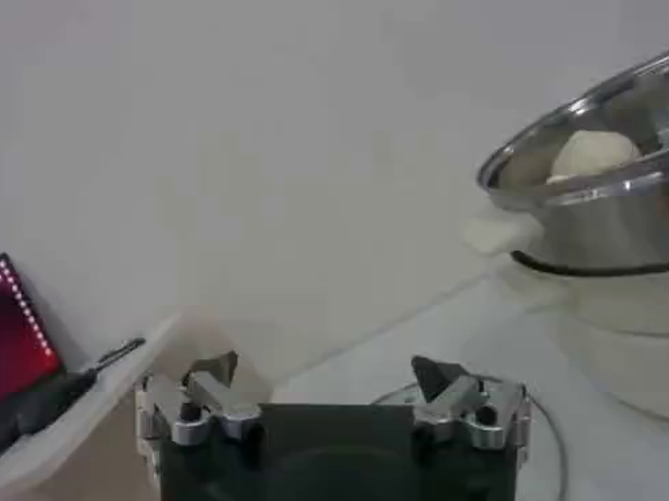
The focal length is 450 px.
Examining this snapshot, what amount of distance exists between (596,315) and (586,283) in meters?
0.035

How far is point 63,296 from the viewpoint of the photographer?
769mm

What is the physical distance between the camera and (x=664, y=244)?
0.276m

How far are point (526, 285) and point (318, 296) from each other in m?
0.431

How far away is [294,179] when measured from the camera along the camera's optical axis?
708 millimetres

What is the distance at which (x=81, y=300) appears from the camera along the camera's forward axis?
77.1cm

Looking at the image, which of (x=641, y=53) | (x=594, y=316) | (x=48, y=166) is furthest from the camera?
(x=48, y=166)

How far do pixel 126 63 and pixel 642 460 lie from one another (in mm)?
772

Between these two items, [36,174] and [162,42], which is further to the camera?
[36,174]

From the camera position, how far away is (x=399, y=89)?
0.666 meters

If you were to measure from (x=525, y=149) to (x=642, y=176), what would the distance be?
224 millimetres

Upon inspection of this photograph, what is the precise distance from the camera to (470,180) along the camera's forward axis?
2.305 feet

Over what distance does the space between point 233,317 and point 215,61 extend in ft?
1.372

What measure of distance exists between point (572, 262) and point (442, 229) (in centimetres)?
40.3

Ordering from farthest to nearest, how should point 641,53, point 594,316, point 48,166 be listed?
point 48,166 > point 641,53 > point 594,316

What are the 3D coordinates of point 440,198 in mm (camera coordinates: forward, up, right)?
(711, 81, 163)

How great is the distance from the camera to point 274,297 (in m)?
0.767

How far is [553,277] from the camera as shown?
348 millimetres

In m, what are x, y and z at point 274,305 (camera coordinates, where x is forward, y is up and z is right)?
(0.772, -0.095, -0.105)

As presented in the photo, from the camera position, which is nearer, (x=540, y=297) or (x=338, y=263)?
(x=540, y=297)

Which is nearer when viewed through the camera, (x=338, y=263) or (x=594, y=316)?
(x=594, y=316)

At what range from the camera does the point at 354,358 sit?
0.746 metres

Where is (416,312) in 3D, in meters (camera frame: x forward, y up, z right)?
(0.767, -0.104, 0.135)
